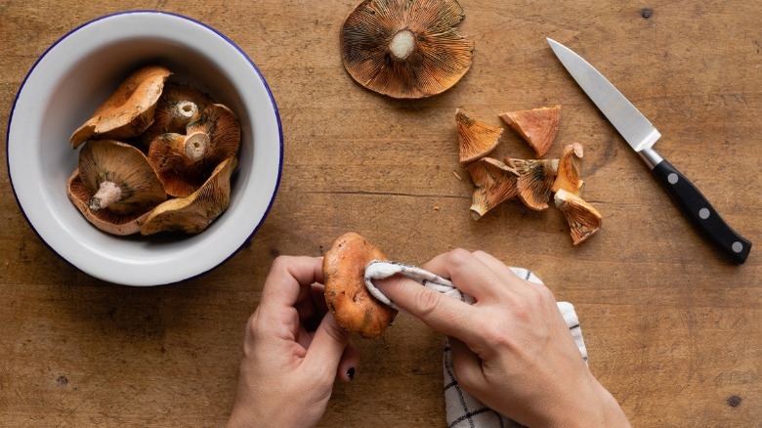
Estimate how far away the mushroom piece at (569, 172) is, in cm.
70.7
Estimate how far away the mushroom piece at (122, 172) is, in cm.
62.2
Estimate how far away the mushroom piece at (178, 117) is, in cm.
63.9
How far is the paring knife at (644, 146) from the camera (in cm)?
71.0
